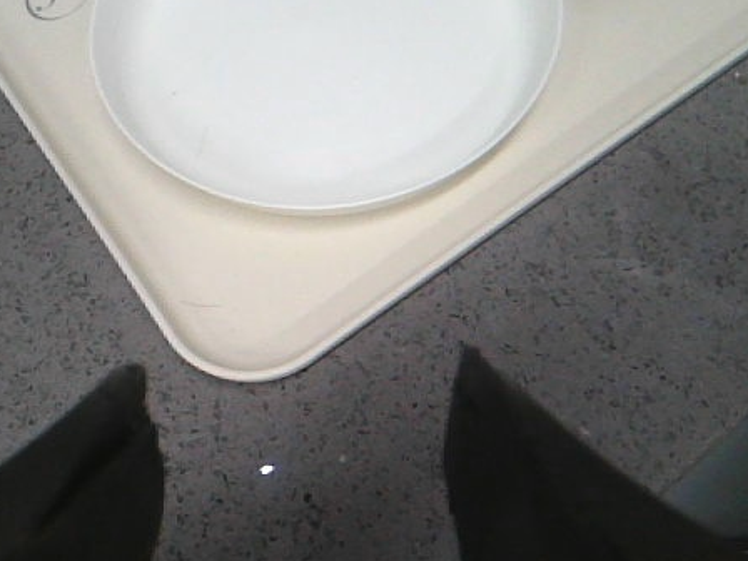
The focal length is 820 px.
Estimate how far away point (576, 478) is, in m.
0.086
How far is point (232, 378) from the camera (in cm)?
26.6
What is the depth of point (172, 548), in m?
0.250
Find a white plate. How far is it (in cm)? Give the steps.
Location: (318, 40)
Edge pixels: (92, 43), (558, 43)
Apparent span = 558 - 92 = 466 px
Physical span ≈ 17.9 cm
Distance = focal length · physical span / apparent span = 820 · 17.9 / 466 = 31.5 cm
